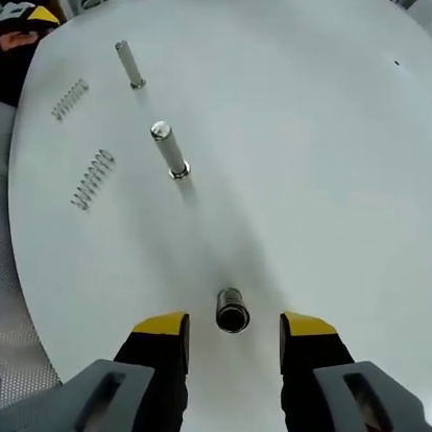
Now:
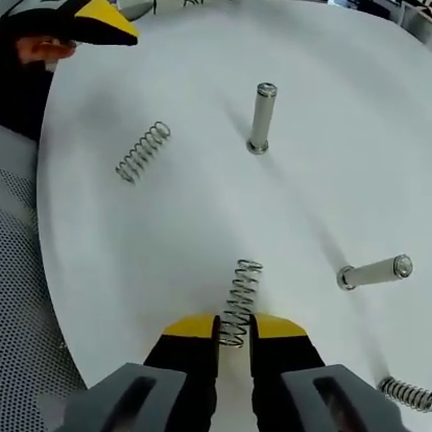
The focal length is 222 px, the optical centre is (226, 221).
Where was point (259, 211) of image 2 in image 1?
[123, 124]
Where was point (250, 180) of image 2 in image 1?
[125, 105]
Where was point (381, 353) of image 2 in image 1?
[219, 247]
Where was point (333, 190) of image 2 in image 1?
[186, 104]
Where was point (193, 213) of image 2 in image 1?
[86, 131]
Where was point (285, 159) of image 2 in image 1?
[154, 88]
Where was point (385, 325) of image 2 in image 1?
[224, 216]
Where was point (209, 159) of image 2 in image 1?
[105, 98]
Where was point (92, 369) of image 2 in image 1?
[20, 245]
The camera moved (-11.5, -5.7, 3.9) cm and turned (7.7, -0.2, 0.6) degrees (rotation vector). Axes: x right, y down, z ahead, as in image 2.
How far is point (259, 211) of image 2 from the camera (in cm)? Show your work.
Match in image 1: (123, 124)
Lens distortion: too large to triangulate
Estimated depth ≈ 14.4 cm
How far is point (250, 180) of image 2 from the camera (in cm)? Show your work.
Match in image 1: (125, 105)
Lens distortion: too large to triangulate
Estimated depth ≈ 15.2 cm
